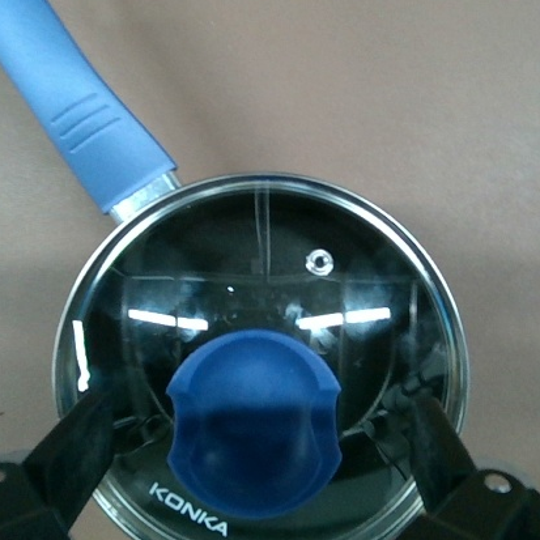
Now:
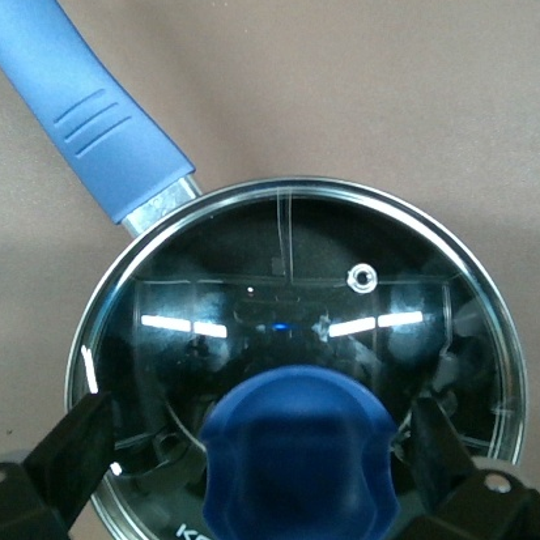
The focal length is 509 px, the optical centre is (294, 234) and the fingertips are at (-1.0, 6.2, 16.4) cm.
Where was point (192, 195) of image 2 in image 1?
[173, 188]
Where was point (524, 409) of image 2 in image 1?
[465, 399]
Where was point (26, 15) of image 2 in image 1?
[31, 28]
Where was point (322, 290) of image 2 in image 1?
[294, 286]
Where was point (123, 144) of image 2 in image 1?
[113, 142]
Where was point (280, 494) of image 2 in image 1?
[238, 445]
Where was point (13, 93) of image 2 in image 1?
[17, 99]
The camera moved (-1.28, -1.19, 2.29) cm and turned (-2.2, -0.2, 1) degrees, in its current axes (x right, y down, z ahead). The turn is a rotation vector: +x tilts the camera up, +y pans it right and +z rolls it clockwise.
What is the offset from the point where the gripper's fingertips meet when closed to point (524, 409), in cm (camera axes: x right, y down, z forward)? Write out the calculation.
In image 1: (465, 399)
Lens distortion: small
Corrected for the turn = (465, 399) rotated by (2.2, 0.2, -1) degrees = (468, 375)
Parallax in x = 468 - 524 = -56 px
Pixels from centre = 468 - 294 = 174 px
Depth = (focal length · move right - pixels from centre · move ahead) / parallax = (509 · (-1.28) - 174 · 2.29) / (-56) = (-651.52 - 398.46) / (-56) = -1049.98 / (-56) = 18.7 cm
Right of the camera ≈ 8.6 cm
Down from the camera ≈ 6.6 cm
Offset = (right, down, depth) - fingertips = (8.6, 6.6, 18.7) - (-1.0, 6.2, 16.4) = (9.6, 0.4, 2.3) cm
Would closing now pinch that exact spot? no
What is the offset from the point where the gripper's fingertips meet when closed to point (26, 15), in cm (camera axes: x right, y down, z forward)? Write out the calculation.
In image 1: (31, 28)
Lens distortion: small
Corrected for the turn = (31, 28) rotated by (2.2, 0.2, -1) degrees = (25, 10)
Parallax in y = 10 - 15 = -5 px, too small to triangulate
Depth by eye ≈ 16.6 cm
Right of the camera ≈ -8.8 cm
Down from the camera ≈ -7.3 cm
Offset = (right, down, depth) - fingertips = (-8.8, -7.3, 16.6) - (-1.0, 6.2, 16.4) = (-7.8, -13.5, 0.2) cm
Would closing now pinch that exact spot? no
